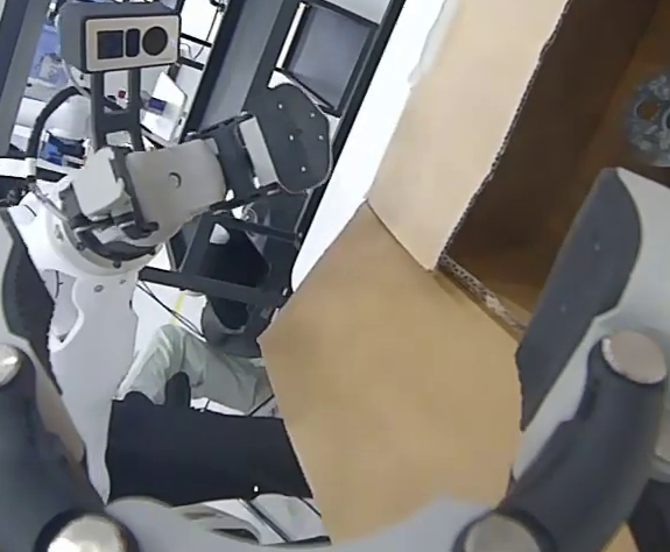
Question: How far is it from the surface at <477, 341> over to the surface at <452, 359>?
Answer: 14 millimetres

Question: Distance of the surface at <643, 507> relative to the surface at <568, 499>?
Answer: 26 millimetres

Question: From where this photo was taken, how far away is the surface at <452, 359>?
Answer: 258 millimetres

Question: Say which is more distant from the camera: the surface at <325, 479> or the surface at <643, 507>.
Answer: The surface at <325, 479>

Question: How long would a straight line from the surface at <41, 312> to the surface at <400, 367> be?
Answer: 199 millimetres

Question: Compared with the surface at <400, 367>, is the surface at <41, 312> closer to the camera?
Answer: Yes

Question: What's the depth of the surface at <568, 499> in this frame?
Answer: 68 millimetres

